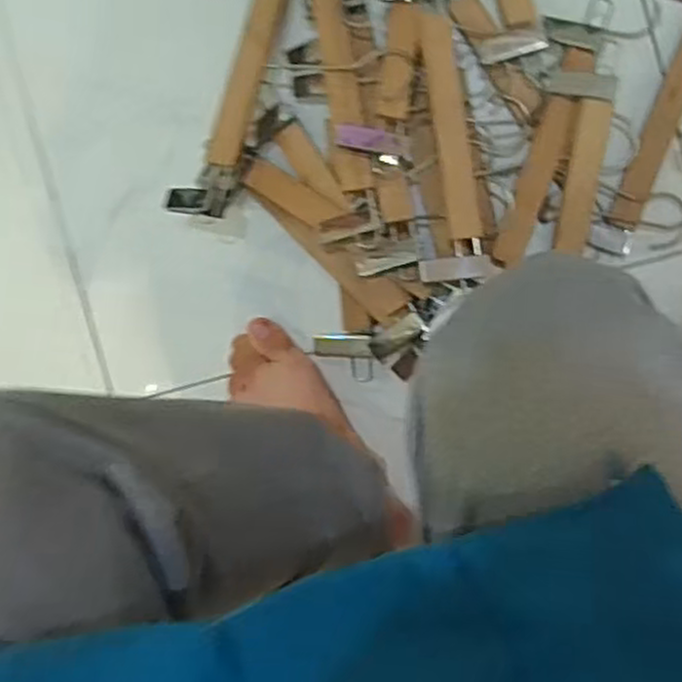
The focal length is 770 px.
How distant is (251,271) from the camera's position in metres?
0.752

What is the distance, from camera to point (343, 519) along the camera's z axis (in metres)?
0.597

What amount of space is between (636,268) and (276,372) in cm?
35.1

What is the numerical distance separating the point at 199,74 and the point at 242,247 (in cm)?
17.5

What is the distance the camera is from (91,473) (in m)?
0.357

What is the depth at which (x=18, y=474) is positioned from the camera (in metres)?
0.319

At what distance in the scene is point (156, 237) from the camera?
2.516ft

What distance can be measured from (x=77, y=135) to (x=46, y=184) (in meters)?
0.057

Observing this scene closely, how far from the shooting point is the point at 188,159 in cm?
75.3

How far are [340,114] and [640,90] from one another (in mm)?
286

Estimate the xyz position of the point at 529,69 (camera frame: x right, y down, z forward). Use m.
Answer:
(0.175, -0.252, 0.680)

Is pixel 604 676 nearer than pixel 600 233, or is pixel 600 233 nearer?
pixel 604 676

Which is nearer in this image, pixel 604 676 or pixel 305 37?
pixel 604 676

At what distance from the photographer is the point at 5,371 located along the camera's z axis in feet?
2.611

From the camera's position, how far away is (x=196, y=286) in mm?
766

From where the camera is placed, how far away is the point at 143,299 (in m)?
0.775

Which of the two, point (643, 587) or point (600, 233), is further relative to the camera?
point (600, 233)

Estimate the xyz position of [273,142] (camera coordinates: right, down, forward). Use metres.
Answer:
(-0.061, -0.187, 0.709)

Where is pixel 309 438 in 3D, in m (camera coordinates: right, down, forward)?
(-0.023, 0.076, 0.622)

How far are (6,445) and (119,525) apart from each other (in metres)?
0.067

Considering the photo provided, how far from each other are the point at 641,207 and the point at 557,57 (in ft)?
0.522
